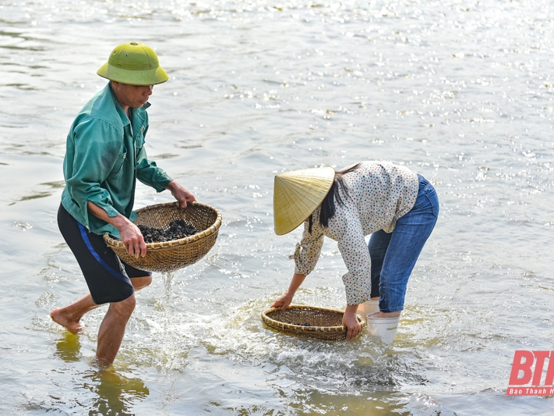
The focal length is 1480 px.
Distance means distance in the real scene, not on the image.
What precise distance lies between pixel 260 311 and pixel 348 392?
6.85 feet

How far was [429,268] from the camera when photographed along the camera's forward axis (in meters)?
12.5

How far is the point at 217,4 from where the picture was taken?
34975 mm

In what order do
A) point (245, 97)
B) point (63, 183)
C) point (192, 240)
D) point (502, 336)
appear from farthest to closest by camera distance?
point (245, 97) > point (63, 183) > point (502, 336) > point (192, 240)

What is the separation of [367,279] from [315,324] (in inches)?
78.3

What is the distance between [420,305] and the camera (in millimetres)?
11293

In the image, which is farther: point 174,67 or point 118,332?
point 174,67

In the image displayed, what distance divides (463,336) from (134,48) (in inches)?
143

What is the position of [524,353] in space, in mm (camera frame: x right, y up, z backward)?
(1642, -969, -9845)

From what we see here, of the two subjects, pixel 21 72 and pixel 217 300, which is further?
pixel 21 72

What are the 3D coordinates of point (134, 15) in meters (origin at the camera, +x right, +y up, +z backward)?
(-3.11, 4.19, -32.29)

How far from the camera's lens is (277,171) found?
53.9 ft

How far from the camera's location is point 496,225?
14226 mm

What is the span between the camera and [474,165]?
17.3 metres

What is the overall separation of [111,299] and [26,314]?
228 cm

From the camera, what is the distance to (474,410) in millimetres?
8613

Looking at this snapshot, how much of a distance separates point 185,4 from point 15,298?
24789mm

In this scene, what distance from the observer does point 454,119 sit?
20.7m

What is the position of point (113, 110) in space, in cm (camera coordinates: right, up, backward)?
(-86, 51, -782)

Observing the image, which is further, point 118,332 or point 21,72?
point 21,72

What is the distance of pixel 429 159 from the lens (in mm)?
17602

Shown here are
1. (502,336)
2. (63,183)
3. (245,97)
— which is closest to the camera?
(502,336)

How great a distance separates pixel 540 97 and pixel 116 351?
1482 cm
